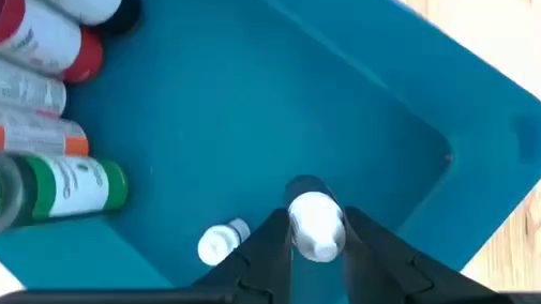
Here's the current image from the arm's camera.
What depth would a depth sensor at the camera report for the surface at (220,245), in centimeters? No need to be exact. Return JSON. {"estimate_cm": 16}
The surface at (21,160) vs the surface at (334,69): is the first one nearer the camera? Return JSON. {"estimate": true}
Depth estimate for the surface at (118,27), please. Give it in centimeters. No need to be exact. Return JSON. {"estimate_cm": 21}
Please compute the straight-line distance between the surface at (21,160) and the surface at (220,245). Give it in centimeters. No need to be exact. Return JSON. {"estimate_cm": 9}
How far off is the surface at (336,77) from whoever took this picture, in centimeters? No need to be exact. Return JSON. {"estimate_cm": 20}
